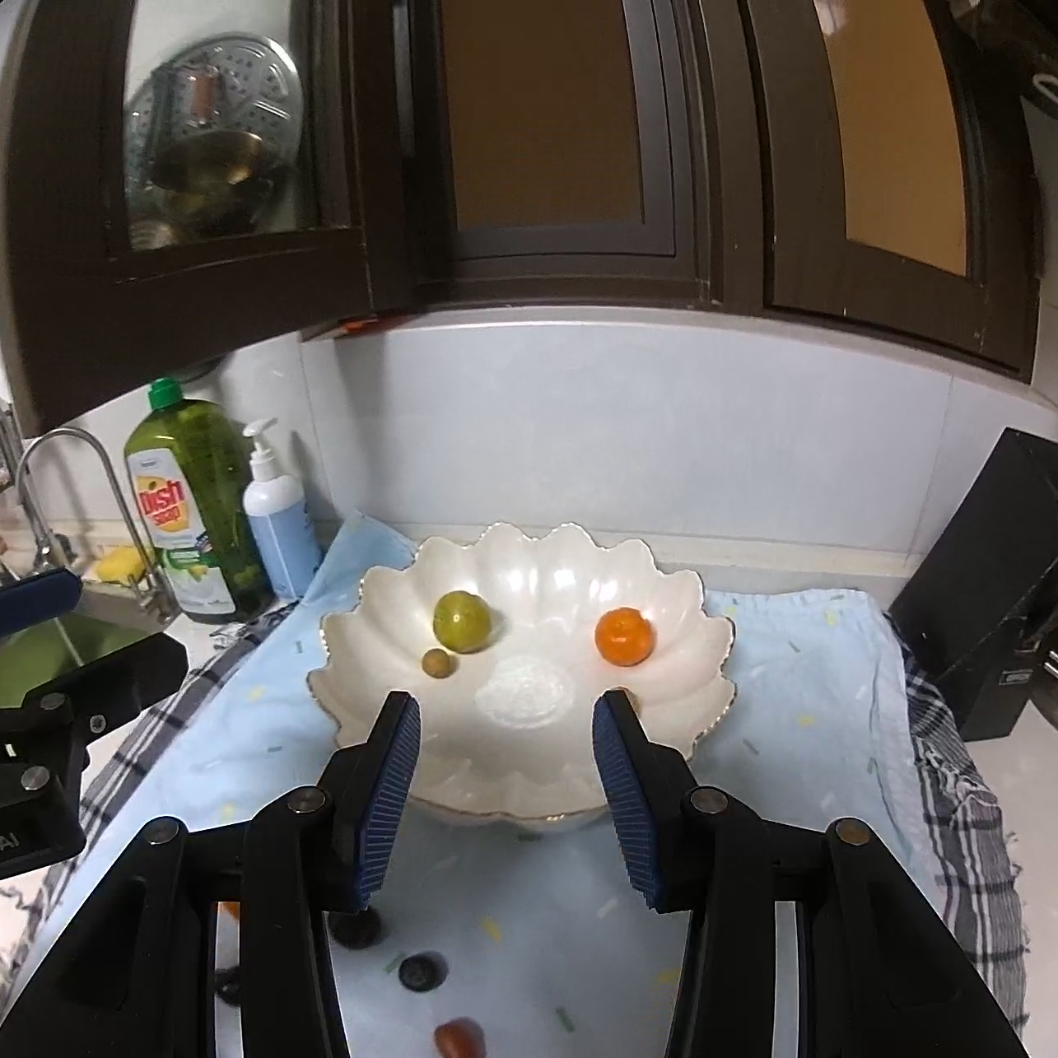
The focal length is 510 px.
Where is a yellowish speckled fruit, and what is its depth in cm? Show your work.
Position in the image: (459, 615)
Endpoints: (461, 590), (461, 653)
Span in pixels = 653 - 590 = 63 px
Real span ≈ 4.8 cm
Depth = focal length × real span / span in pixels = 510 × 4.8 / 63 = 38.9 cm
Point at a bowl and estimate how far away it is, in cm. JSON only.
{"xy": [505, 726], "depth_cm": 34.0}
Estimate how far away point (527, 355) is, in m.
0.375
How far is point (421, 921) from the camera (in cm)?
22.5
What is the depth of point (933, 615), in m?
0.315
